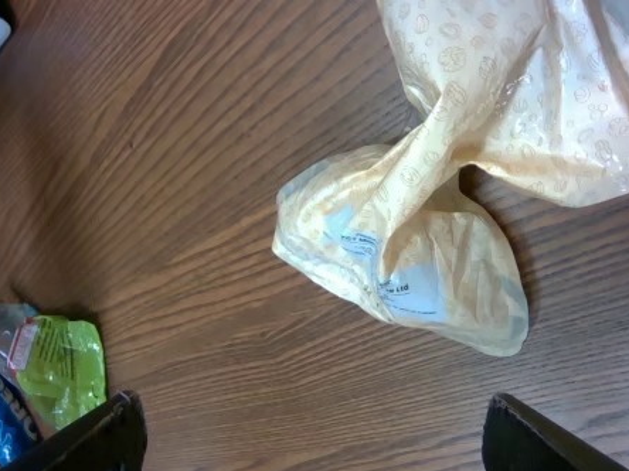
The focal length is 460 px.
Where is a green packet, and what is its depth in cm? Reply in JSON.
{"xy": [55, 361], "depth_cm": 41.4}
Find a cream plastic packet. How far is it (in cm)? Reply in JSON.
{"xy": [573, 96], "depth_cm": 15.8}
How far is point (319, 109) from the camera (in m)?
0.248
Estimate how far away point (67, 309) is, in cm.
42.5
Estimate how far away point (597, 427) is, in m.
0.220
